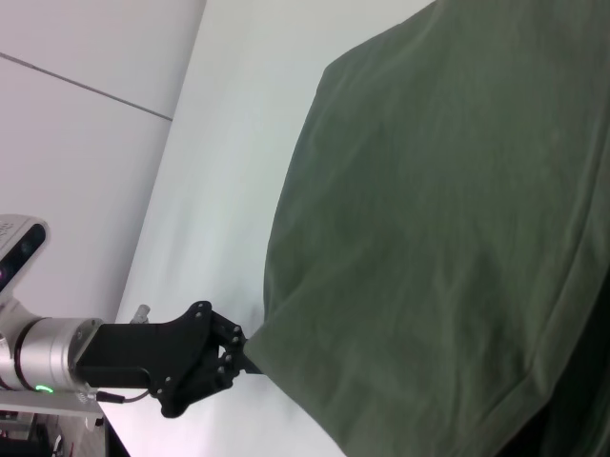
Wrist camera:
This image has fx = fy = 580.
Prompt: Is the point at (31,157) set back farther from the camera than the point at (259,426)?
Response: yes

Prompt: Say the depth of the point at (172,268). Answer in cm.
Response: Maybe 67.0 centimeters.

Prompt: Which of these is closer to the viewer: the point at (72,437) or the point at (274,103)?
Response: The closer one is the point at (274,103).

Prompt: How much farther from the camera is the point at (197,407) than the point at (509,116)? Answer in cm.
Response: 23.3 centimeters, approximately.

